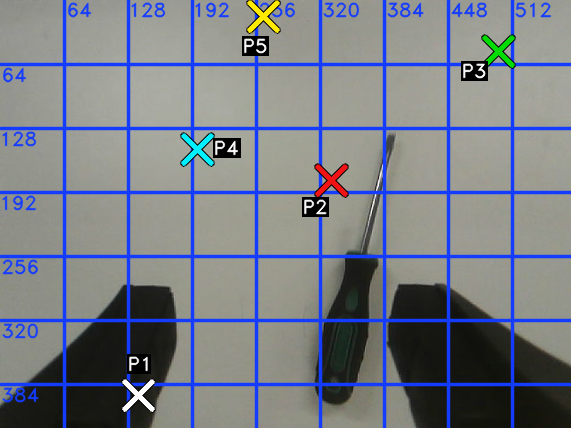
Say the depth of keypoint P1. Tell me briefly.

Roughly 3.3 inches.

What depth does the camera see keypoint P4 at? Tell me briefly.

15.8 inches or so.

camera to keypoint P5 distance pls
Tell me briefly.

Roughly 16.6 inches from the viewpoint.

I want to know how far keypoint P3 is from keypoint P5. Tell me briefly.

~8.3 inches

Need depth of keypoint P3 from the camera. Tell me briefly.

It's about 14.4 inches away.

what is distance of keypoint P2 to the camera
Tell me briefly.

I'd estimate 14.5 inches.

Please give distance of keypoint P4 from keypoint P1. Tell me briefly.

It comes to 13.2 inches.

